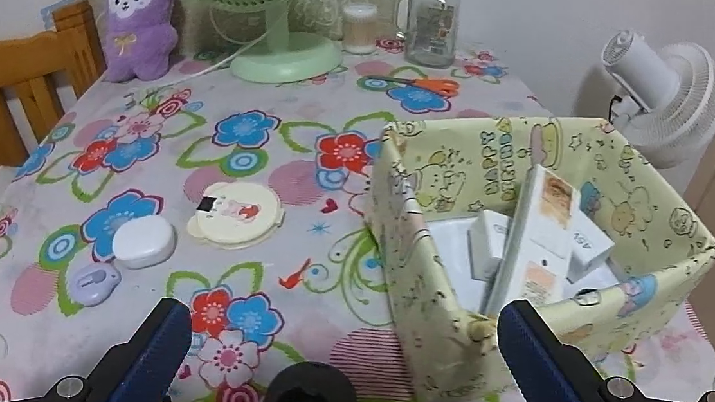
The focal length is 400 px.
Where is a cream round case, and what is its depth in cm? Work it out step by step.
Position in the image: (234, 217)
Opposite edges: (191, 217), (284, 212)
Span in pixels = √((284 - 191)² + (217 - 212)²) = 93 px
True span ≈ 8.0 cm
Distance = focal length · true span / span in pixels = 400 · 8.0 / 93 = 34.4 cm
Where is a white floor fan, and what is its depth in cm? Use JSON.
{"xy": [661, 94], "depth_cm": 55.2}
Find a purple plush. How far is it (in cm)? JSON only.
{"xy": [137, 17], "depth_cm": 51.2}
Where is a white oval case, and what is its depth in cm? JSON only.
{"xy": [143, 242], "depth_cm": 28.5}
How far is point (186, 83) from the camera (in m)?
0.543
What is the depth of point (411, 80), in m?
0.531
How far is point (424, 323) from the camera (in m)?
0.171
